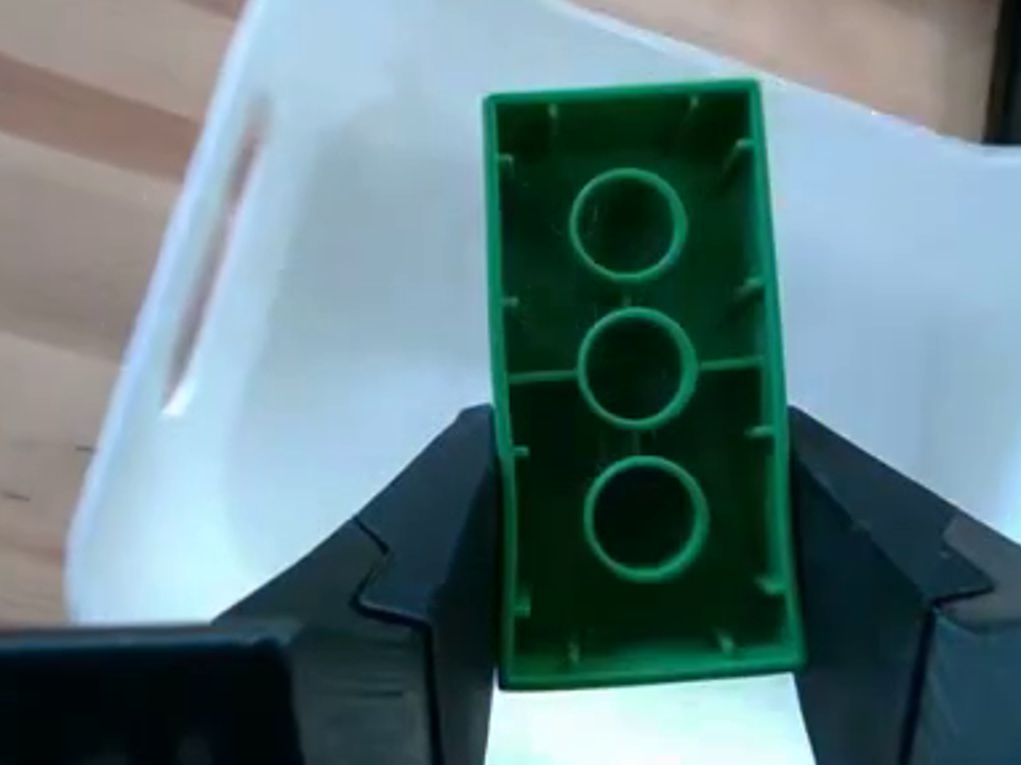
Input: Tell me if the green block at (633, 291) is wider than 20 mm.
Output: yes
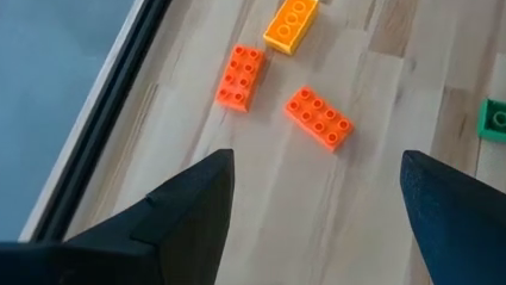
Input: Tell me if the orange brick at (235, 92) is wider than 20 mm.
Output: yes
